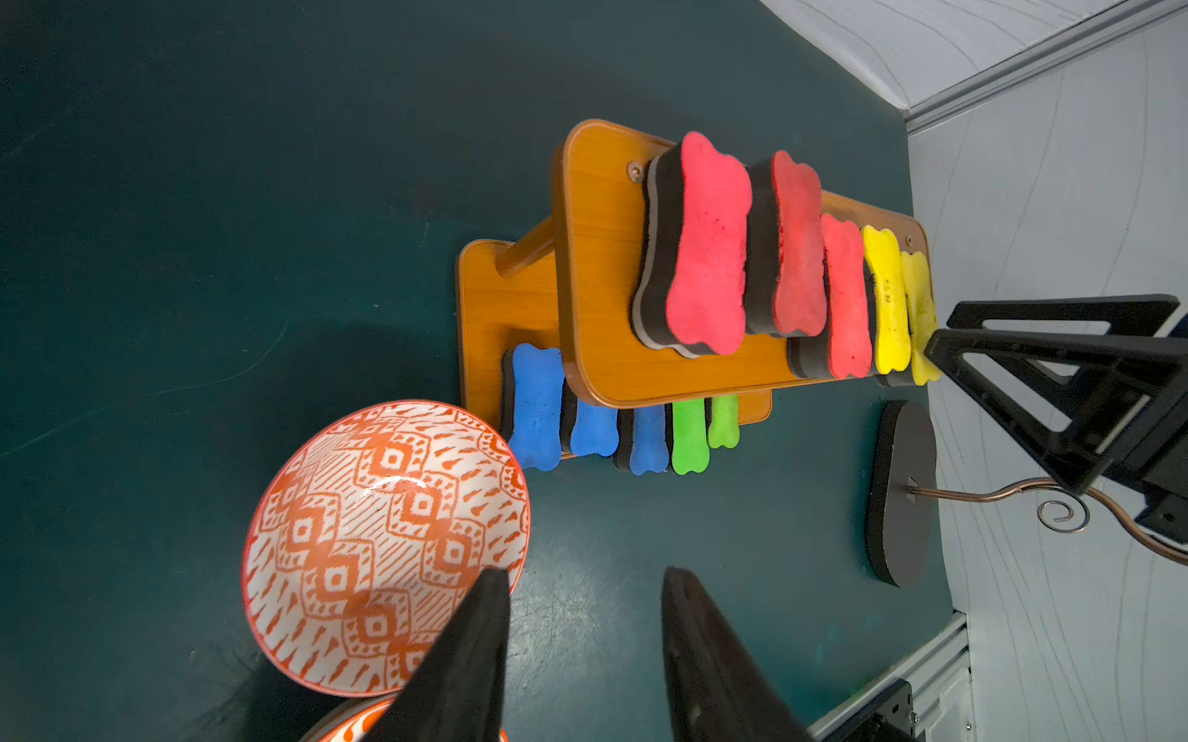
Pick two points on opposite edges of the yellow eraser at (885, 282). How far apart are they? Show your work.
Real span ~ 6.6 cm
Edge pixels: (881, 230), (894, 370)
Span in pixels = sqrt((894 - 881)**2 + (370 - 230)**2) = 141 px
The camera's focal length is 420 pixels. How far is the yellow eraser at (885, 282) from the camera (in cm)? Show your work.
Depth = focal length * real span / span in pixels = 420 * 6.6 / 141 = 19.7 cm
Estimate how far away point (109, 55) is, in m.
0.184
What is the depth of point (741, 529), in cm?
37.8
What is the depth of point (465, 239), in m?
0.264
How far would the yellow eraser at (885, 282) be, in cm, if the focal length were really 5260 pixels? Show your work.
Depth = focal length * real span / span in pixels = 5260 * 6.6 / 141 = 246.2 cm
